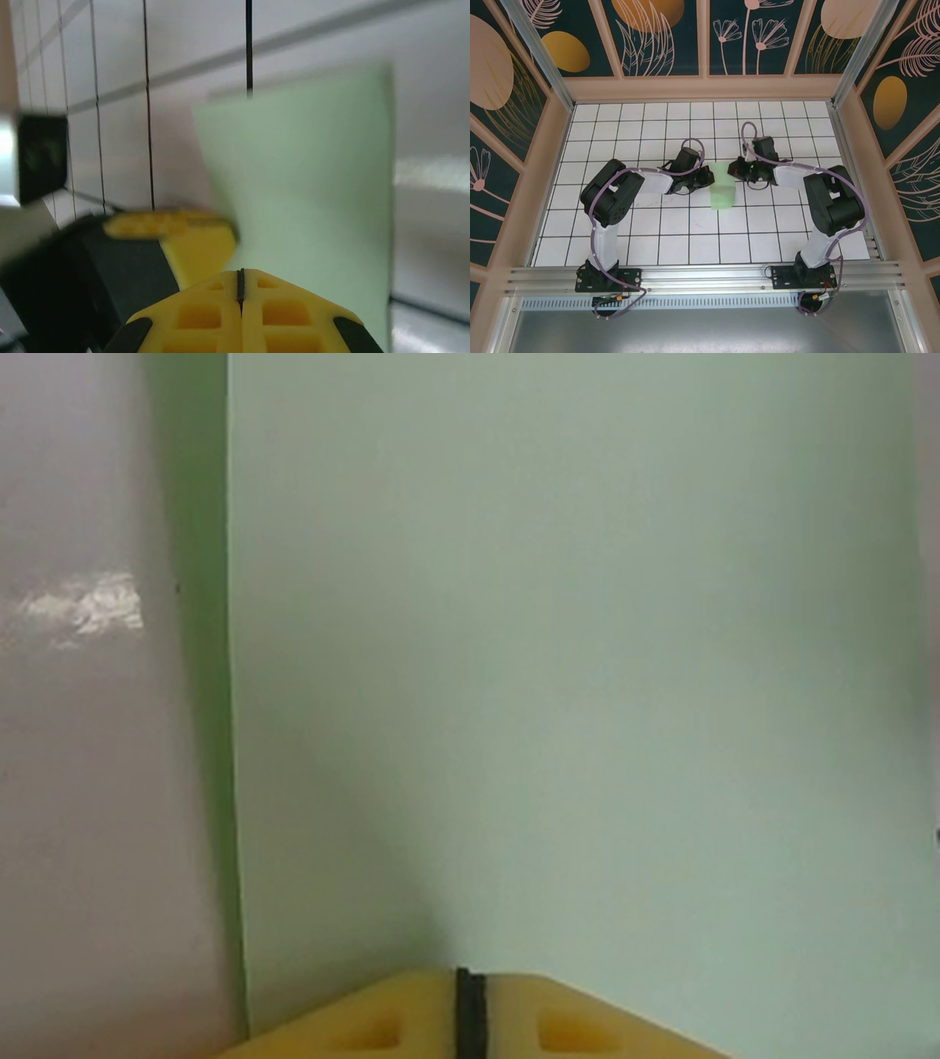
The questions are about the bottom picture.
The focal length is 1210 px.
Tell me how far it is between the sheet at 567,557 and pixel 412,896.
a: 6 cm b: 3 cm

b

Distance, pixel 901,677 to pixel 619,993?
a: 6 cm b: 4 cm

a

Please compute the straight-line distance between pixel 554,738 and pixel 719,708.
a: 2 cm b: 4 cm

a

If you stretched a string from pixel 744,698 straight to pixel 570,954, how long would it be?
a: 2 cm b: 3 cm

b

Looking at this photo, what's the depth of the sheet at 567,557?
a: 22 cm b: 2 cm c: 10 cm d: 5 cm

c

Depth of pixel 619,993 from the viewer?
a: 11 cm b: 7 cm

a

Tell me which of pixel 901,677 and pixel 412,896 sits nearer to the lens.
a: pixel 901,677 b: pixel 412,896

b

